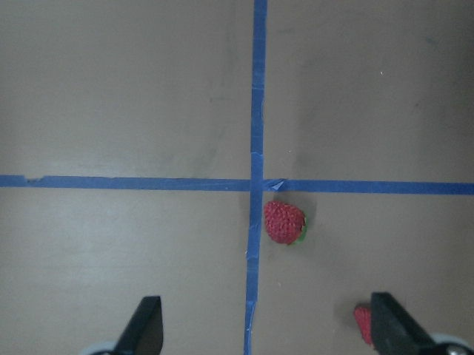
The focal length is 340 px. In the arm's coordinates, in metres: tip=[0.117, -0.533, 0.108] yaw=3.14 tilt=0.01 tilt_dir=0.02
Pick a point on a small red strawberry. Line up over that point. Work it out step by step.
Small red strawberry: at (285, 221)
Going straight down, the gripper lands at: (255, 231)
Gap right in the picture ≈ 0.021 m
Gap up in the picture ≈ 0.015 m
Picture right, in the arm's axes = (cos(yaw), sin(yaw)) = (cos(3.14), sin(3.14)) = (-1.000, 0.002)
Picture up, in the arm's axes = (-sin(yaw), cos(yaw)) = (-0.002, -1.000)
Move = gap right × picture right + gap up × picture up = 0.021 × (-1.000, 0.002) + 0.015 × (-0.002, -1.000) = (-0.021, -0.015) m
Goal = tip + move = (0.117, -0.533) + (-0.021, -0.015) = (0.096, -0.548) m
Distance to move = √((-0.021)² + (-0.015)²) = 0.026 m
Lined up already (within 0.02 m)? 0.026 ≥ 0.02, so no
